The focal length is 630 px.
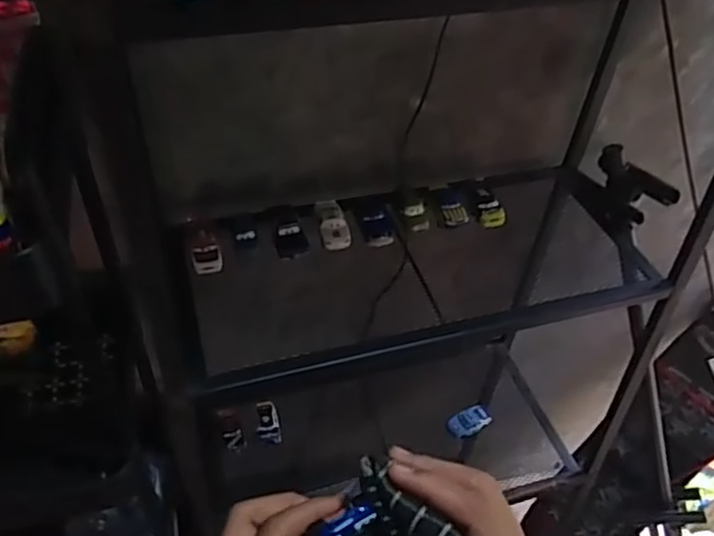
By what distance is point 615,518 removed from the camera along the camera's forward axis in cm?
133.1

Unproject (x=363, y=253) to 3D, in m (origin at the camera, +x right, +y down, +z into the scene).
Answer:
(0.009, -0.020, 0.885)

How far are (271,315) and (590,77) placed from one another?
0.531 meters

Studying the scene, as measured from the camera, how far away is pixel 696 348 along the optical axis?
1263 millimetres

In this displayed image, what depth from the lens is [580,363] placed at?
1357mm

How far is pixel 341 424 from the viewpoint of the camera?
1.118 meters

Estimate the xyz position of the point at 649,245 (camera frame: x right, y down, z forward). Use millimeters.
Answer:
(466, -35, 1014)

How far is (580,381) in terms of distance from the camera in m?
1.363

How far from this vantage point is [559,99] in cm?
79.8

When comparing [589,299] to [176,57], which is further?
[589,299]

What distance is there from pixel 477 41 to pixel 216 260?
38.4 centimetres

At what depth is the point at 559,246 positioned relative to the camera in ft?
3.440

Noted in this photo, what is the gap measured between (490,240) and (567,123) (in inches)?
9.58

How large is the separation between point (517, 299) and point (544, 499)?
639 mm

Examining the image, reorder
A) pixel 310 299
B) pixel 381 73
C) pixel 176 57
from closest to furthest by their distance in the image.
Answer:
1. pixel 176 57
2. pixel 381 73
3. pixel 310 299

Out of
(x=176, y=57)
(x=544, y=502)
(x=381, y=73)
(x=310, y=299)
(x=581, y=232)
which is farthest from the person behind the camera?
(x=544, y=502)

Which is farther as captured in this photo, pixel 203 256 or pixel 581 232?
pixel 581 232

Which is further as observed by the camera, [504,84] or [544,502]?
[544,502]

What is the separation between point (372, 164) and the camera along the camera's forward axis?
2.597 ft

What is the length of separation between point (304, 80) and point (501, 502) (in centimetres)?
53.2

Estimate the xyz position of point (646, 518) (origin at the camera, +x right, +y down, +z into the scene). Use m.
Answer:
(0.581, 0.502, 1.264)

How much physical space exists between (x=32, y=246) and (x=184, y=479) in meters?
0.562

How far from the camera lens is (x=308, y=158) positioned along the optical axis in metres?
0.774
